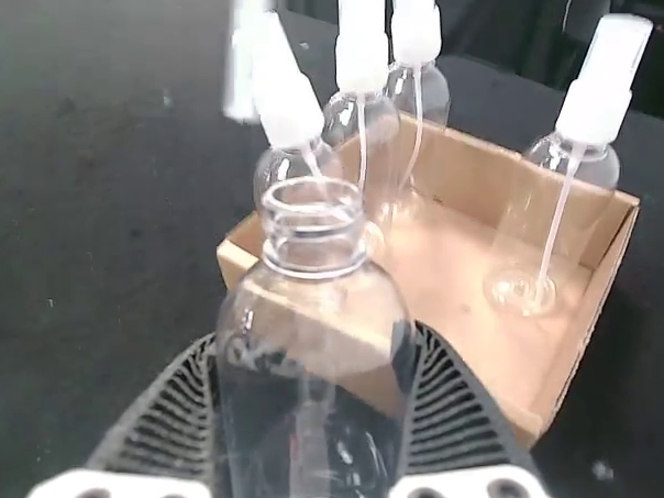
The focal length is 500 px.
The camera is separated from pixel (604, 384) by 23.2 centimetres.
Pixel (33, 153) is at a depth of 33.6 centimetres.
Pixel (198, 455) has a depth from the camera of 8.7 centimetres.
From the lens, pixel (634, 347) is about 24.5 centimetres away.
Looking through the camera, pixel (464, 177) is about 29.0 centimetres away.
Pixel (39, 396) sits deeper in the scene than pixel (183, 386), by 12.8 centimetres.
